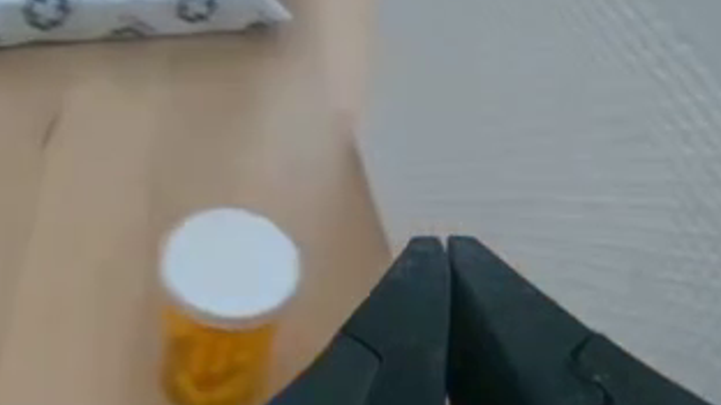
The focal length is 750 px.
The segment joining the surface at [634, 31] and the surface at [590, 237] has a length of 5.4 centimetres.
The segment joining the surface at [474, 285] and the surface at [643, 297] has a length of 10.1 centimetres.
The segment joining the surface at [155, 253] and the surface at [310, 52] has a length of 18.4 centimetres.
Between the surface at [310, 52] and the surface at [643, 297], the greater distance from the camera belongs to the surface at [310, 52].
